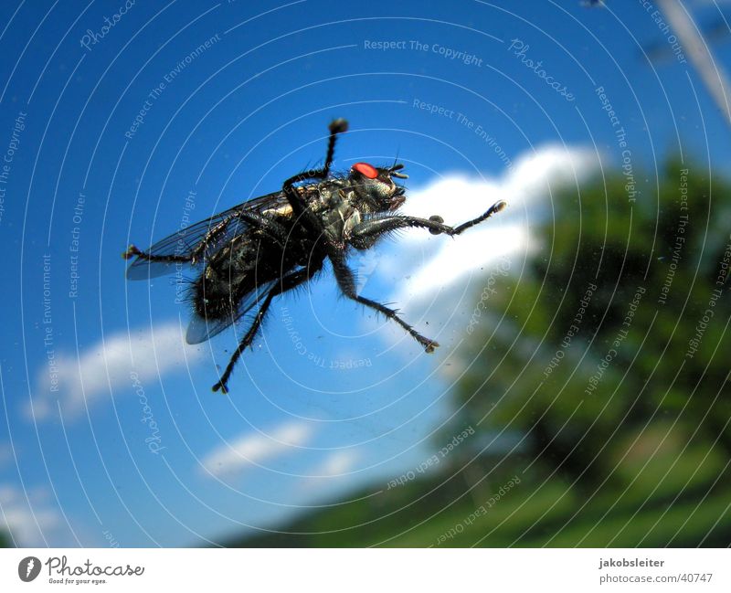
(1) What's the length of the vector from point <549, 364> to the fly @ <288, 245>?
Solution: ~0.5 in
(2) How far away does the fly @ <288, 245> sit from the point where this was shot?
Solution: ~1.8 in
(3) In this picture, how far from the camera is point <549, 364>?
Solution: ~1.8 in
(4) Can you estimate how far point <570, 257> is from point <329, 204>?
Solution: ~0.4 in
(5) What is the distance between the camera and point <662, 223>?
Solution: ~1.8 in
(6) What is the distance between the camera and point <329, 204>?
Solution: ~1.8 in
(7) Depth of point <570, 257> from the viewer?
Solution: ~1.8 in
